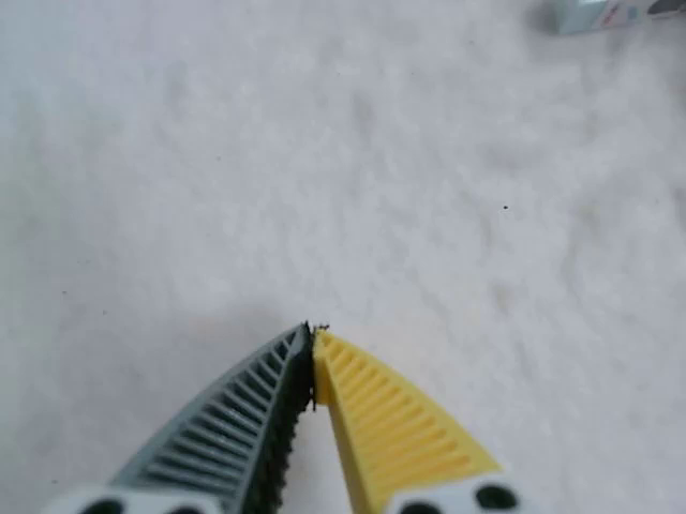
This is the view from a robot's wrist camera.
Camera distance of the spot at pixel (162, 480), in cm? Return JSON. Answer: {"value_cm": 8.1}
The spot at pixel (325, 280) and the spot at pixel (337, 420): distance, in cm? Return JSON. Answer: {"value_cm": 5.0}
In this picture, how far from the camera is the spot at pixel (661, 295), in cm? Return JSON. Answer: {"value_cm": 13.6}
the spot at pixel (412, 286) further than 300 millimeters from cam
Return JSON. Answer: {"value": false}
